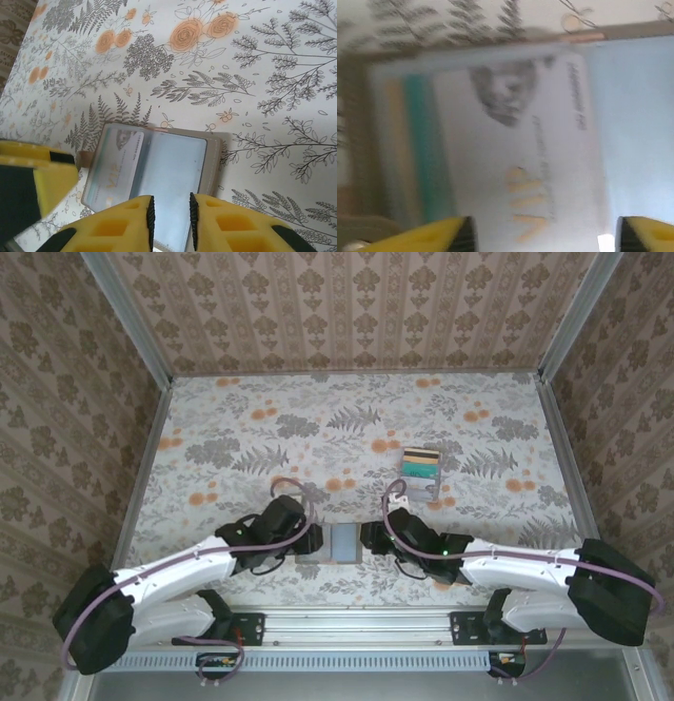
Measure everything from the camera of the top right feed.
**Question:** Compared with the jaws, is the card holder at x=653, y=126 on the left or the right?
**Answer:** I'm going with right.

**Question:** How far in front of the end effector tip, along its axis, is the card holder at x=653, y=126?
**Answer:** The card holder at x=653, y=126 is 71 mm ahead.

